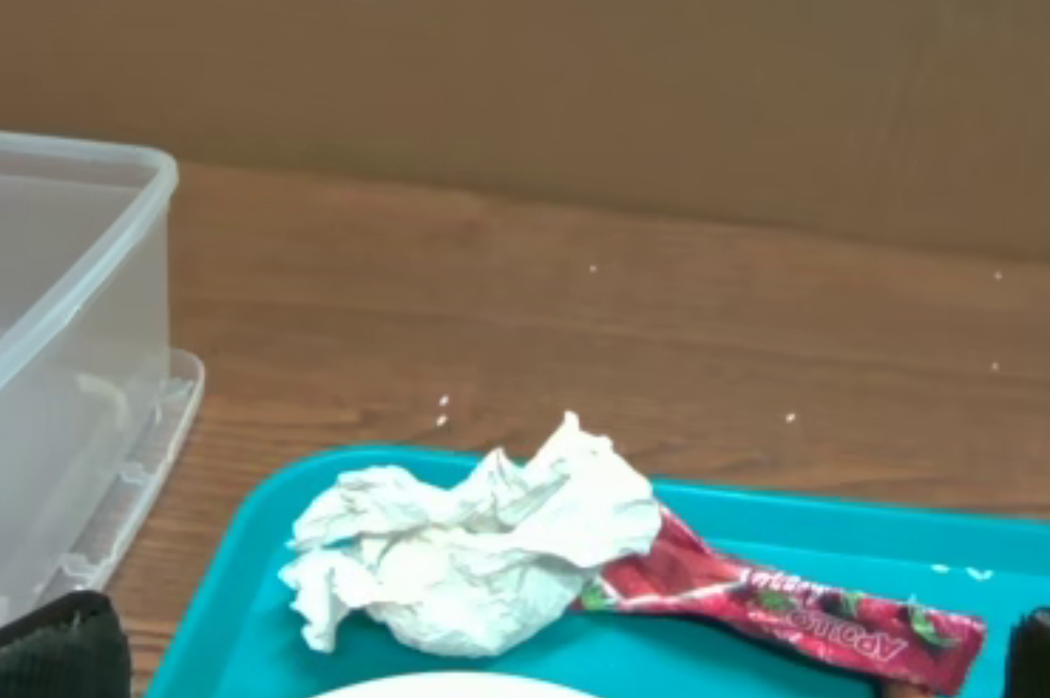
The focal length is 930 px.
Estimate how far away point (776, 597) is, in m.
0.294
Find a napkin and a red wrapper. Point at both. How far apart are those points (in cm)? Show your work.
Napkin: pixel (463, 560), depth ≈ 27.5 cm
Red wrapper: pixel (892, 639), depth ≈ 28.4 cm
Offset in the image plane ≈ 13.4 cm
Depth offset = 28.4 - 27.5 = 0.9 cm
Distance = √(offset in the image plane² + depth offset²) = √(13.4² + 0.9²) = 13.4 cm
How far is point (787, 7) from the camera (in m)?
0.554
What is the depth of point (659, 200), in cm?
62.0
